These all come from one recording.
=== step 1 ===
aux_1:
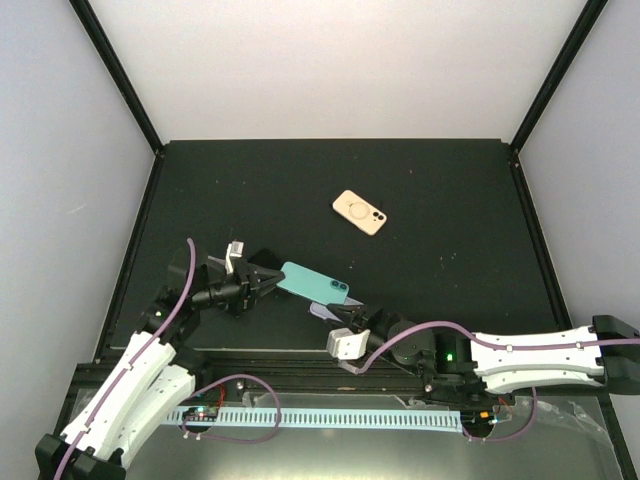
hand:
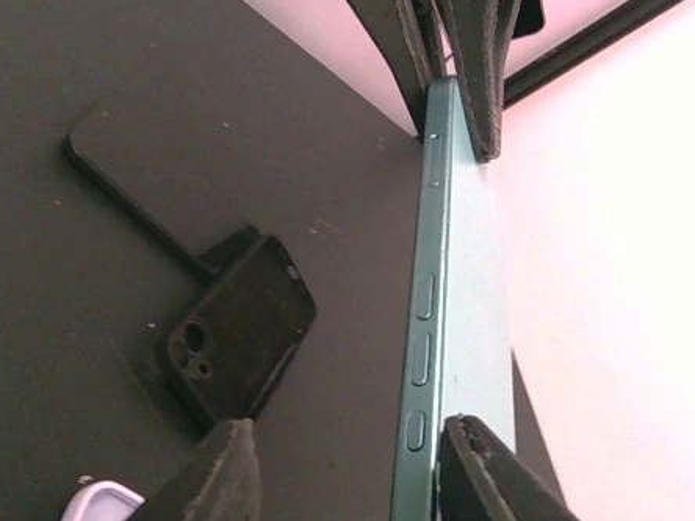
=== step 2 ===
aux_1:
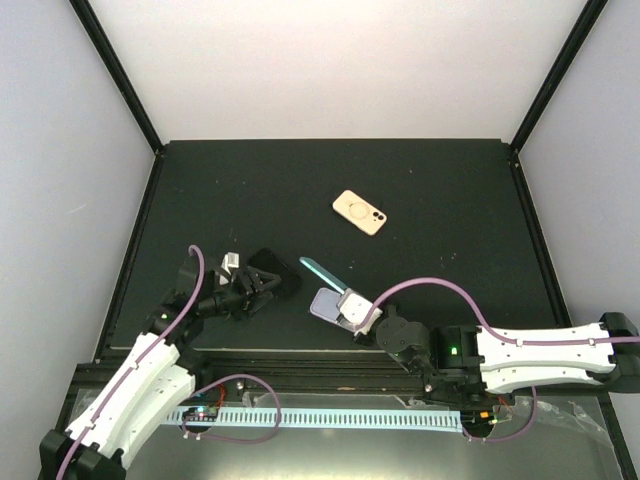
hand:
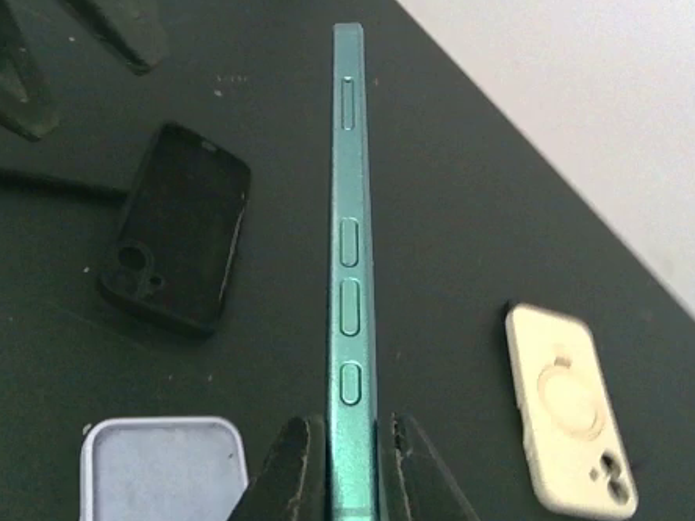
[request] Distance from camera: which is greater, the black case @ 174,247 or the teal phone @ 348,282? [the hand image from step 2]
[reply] the black case
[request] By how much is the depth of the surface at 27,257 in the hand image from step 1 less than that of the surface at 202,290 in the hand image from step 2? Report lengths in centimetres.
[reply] 6.6 centimetres
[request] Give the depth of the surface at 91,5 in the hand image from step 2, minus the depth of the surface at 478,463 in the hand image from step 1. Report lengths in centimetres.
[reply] 9.8 centimetres
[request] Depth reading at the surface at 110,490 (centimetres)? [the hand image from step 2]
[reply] 27.3 centimetres
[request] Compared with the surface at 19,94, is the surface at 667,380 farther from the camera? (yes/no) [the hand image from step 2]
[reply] yes
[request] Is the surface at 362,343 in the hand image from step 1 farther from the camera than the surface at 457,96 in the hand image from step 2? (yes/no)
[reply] no
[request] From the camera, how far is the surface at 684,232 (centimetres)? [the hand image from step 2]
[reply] 65.8 centimetres
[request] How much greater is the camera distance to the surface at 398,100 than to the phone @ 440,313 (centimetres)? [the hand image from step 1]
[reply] 77.7 centimetres
